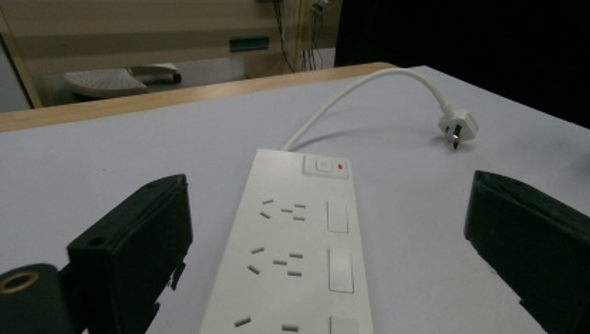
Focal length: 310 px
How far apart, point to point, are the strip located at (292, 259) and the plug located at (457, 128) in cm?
26.4 centimeters
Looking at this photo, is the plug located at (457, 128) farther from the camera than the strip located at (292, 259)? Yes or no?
Yes
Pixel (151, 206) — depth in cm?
7.4 centimeters
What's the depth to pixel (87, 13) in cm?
110.7 centimeters
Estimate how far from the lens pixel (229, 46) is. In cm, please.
145.2 centimeters
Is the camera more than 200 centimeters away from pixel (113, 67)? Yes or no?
No
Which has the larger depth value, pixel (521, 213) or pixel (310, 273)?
Pixel (310, 273)
